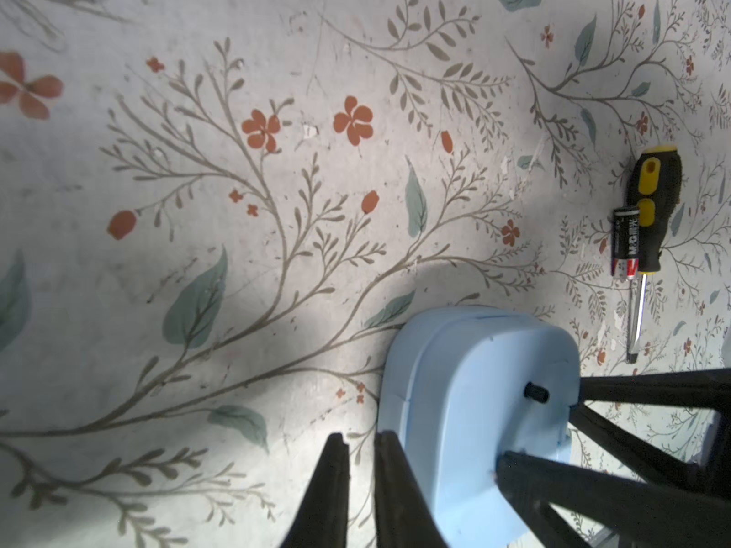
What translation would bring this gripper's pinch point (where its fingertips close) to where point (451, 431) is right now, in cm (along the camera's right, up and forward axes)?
(3.2, 0.0, 1.2)

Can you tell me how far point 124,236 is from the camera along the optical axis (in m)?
0.085

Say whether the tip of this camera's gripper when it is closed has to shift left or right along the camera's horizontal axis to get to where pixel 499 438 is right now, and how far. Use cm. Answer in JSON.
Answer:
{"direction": "right", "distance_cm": 5.5}

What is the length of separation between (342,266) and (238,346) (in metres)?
0.046

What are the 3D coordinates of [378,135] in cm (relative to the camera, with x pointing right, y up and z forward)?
(0.5, 5.2, 12.3)

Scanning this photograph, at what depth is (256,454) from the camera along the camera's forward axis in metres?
0.111

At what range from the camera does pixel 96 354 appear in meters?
0.085

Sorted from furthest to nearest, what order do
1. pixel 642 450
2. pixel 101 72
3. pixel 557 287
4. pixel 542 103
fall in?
pixel 557 287, pixel 542 103, pixel 642 450, pixel 101 72

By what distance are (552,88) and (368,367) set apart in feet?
0.573

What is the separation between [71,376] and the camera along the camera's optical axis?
0.270 feet

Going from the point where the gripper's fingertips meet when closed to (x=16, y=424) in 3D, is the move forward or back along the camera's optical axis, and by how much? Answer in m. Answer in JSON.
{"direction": "back", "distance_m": 0.017}

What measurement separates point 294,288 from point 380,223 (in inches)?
1.71

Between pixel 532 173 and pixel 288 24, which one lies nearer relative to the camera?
pixel 288 24

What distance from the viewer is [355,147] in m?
0.118

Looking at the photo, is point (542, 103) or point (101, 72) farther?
point (542, 103)

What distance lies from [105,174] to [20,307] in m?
0.038

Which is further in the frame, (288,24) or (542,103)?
(542,103)

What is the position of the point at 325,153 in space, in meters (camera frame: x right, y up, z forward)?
(-0.015, 0.041, 0.113)

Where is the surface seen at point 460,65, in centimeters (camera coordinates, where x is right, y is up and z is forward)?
(4.3, 8.8, 14.0)

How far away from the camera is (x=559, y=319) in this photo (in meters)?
0.201

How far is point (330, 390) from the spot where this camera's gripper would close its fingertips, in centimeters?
3.1

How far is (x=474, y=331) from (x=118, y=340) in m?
0.116

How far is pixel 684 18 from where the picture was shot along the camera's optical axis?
245 mm

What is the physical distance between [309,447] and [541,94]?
20.1cm

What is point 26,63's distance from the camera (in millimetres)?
73

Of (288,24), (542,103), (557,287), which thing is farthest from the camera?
(557,287)

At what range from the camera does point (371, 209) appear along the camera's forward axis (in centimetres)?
12.5
